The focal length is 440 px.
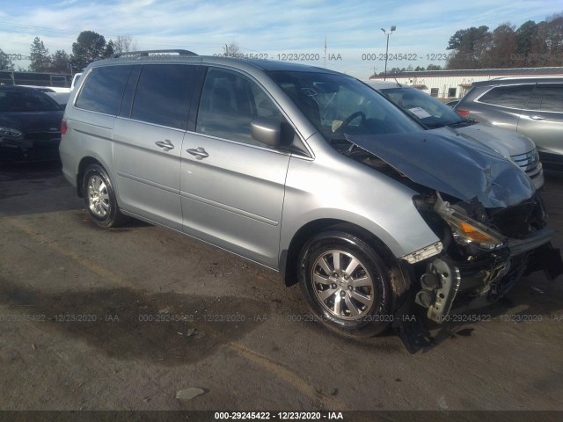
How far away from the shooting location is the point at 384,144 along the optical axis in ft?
10.8

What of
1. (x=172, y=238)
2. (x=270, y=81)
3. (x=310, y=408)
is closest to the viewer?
(x=310, y=408)

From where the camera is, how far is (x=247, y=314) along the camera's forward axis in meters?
3.55

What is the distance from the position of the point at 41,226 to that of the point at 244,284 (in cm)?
301

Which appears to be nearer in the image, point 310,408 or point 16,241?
point 310,408

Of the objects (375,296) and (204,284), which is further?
(204,284)

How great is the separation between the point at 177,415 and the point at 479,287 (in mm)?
2091

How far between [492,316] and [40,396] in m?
3.26

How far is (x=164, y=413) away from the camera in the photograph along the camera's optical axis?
2471mm

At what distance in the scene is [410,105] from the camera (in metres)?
7.33

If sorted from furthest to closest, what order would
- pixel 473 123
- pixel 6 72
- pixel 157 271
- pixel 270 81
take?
pixel 6 72 → pixel 473 123 → pixel 157 271 → pixel 270 81

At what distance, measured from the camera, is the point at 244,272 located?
4293 millimetres

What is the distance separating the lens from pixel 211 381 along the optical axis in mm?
2742

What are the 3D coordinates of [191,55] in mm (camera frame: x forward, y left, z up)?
(4512, 914, 1575)

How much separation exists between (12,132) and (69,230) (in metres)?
4.11

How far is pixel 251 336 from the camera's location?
3244 mm

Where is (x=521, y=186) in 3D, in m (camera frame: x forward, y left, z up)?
(3.54, -1.91, 0.19)

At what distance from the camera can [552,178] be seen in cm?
857

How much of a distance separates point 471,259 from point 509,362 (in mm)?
761

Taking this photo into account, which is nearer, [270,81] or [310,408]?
[310,408]

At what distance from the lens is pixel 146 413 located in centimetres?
247

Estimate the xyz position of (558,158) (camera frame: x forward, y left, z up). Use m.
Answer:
(7.88, -4.90, 0.93)

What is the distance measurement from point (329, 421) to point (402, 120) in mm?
2774
